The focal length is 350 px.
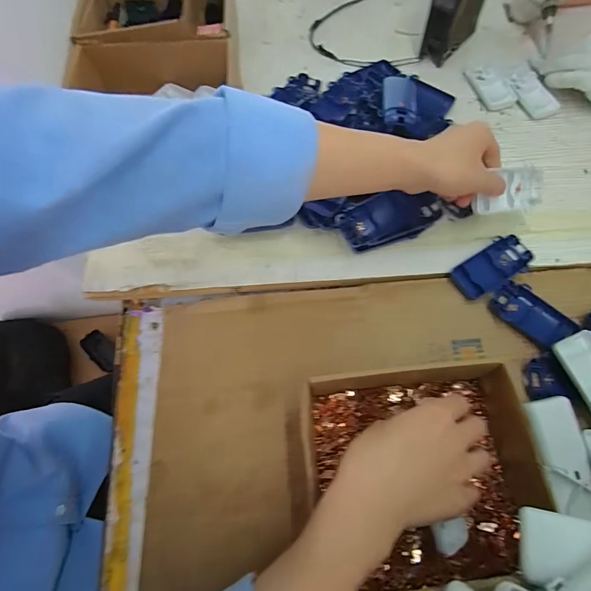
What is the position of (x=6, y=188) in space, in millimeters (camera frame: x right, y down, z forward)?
(-147, -54, 198)

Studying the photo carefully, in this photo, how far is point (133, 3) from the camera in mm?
599

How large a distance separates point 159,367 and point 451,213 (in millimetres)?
397

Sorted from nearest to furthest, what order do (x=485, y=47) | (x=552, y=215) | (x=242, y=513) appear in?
(x=242, y=513) < (x=552, y=215) < (x=485, y=47)

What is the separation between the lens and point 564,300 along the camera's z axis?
1.212 feet

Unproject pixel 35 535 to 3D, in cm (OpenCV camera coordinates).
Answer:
(-28.4, 26.7, 39.2)

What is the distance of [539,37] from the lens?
21.74 inches

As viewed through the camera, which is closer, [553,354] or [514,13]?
[553,354]

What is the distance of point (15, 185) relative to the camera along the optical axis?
0.655ft

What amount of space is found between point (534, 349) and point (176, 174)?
0.380m

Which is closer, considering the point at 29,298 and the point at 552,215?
the point at 552,215

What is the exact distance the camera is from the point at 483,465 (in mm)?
247

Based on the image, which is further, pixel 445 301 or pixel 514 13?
pixel 514 13

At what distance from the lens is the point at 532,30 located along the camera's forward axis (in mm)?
557

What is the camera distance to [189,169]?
245mm

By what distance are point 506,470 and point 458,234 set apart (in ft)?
0.884

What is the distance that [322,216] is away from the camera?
398 mm

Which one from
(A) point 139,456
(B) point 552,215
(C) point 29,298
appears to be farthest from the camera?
(C) point 29,298

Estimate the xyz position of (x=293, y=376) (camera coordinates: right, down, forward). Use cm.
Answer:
(0.0, 9.0, 37.2)

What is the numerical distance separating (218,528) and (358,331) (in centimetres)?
23.9

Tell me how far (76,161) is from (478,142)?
1.086 ft

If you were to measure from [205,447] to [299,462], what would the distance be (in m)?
0.098

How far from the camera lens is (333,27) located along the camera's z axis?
621 millimetres
